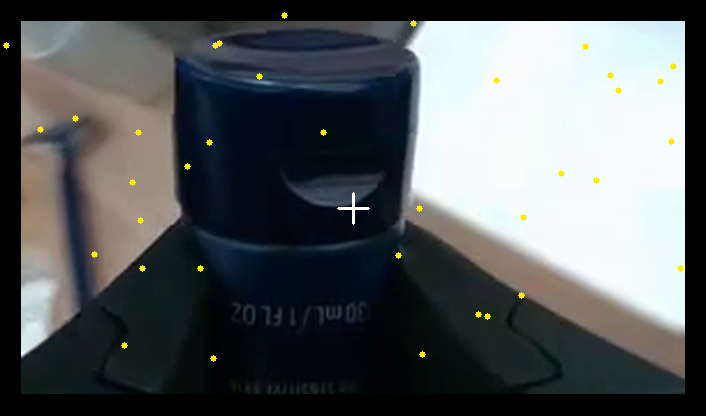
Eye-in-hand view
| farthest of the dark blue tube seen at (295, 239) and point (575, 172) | Point (575, 172) |
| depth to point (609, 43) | 30.4 centimeters |
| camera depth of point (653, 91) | 29.4 centimeters |
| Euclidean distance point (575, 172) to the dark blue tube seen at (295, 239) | 23.4 centimeters |
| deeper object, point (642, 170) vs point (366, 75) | Point (642, 170) |
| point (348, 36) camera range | 9.8 centimeters |
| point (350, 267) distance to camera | 8.5 centimeters |
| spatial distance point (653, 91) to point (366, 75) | 24.1 centimeters |
